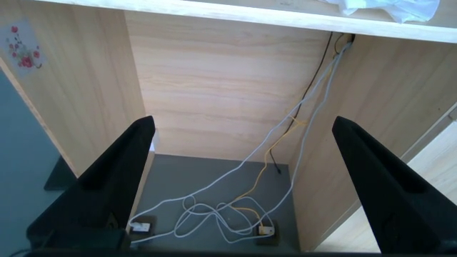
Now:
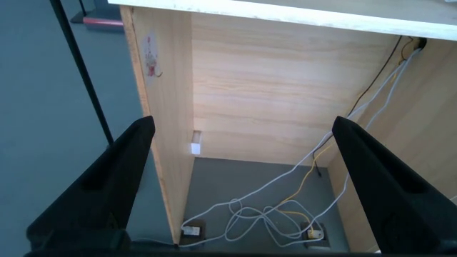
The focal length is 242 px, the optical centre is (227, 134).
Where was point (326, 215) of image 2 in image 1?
[278, 211]
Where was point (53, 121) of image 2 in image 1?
[18, 119]
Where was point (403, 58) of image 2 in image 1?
[336, 52]
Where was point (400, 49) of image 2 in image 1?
[334, 43]
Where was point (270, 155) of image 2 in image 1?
[229, 152]
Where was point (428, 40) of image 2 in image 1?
[356, 34]
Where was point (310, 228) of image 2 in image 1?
[260, 223]
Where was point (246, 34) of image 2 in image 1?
[180, 30]
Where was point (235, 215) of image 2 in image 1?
[187, 212]
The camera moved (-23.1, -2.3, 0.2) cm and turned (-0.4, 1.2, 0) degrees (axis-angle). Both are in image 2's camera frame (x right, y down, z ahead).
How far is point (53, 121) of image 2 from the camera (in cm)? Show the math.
Same point in image 1: (18, 119)
Lens distortion: small
With the camera's turn undone = (18, 119) rotated by (0.4, -1.2, 0) degrees = (9, 117)
Parallax in x = 9 − 53 = -44 px
Pixels from centre = 9 − 227 = -218 px
Depth = (focal length × move right − pixels from centre × move ahead) ÷ parallax = (242 × (-23.1) − (-218) × 0.2) ÷ (-44) = (-5590.2 − (-43.6)) ÷ (-44) = -5546.6 ÷ (-44) = 126.1 cm
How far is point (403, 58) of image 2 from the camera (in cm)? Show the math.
Same point in image 1: (336, 52)
Lens distortion: small
With the camera's turn undone = (336, 52) rotated by (0.4, -1.2, 0) degrees = (330, 51)
Parallax in x = 330 − 403 = -73 px
Pixels from centre = 330 − 227 = 103 px
Depth = (focal length × move right − pixels from centre × move ahead) ÷ parallax = (242 × (-23.1) − 103 × 0.2) ÷ (-73) = (-5590.2 − 20.6) ÷ (-73) = -5610.8 ÷ (-73) = 76.9 cm
